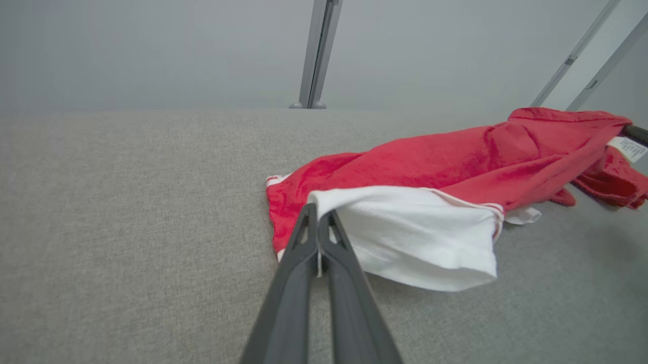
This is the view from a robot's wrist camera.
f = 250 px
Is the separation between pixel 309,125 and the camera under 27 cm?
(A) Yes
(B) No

(B) No

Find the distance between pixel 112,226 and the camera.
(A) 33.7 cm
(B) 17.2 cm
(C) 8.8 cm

(B) 17.2 cm

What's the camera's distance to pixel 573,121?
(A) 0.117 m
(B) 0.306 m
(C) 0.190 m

(B) 0.306 m

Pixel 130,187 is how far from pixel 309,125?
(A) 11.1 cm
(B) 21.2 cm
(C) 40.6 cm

(B) 21.2 cm

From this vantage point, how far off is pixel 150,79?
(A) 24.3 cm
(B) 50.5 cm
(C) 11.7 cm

(B) 50.5 cm

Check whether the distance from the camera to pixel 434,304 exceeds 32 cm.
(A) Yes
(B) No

(B) No

